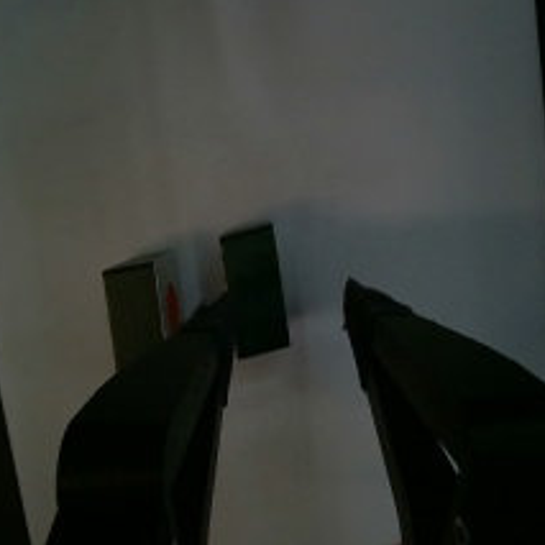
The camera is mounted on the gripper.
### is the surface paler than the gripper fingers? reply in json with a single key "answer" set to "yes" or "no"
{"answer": "yes"}

### Pick the nearer of the surface at [180, 359] and the surface at [8, 154].
The surface at [180, 359]

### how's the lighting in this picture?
it's very dim, so most of the details are hard to make out.

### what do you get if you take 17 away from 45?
45 minus 17 is 28.

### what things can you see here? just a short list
two small blocks or boxes, dark gripper fingers, pale surface

